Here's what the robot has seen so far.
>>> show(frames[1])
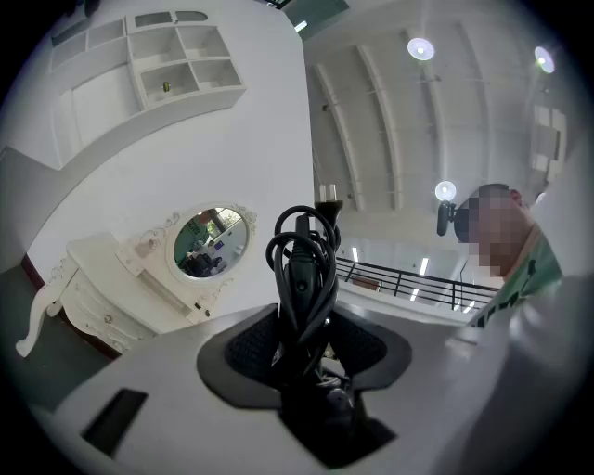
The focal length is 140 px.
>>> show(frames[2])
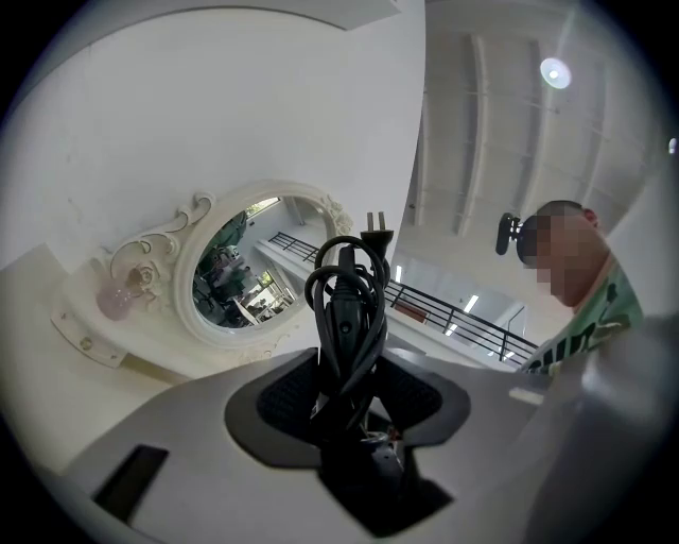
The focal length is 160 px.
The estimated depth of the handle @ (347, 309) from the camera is 0.3ft.
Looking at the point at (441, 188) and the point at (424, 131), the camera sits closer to the point at (424, 131).
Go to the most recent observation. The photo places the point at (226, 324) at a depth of 1.5ft.
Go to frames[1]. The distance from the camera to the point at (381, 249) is 18.1ft.
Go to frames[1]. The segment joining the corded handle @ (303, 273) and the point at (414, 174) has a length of 18.3ft.
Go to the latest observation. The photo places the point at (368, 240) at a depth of 0.4ft.
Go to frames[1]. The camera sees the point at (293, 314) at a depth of 0.3ft.
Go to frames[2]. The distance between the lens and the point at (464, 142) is 9.3ft.
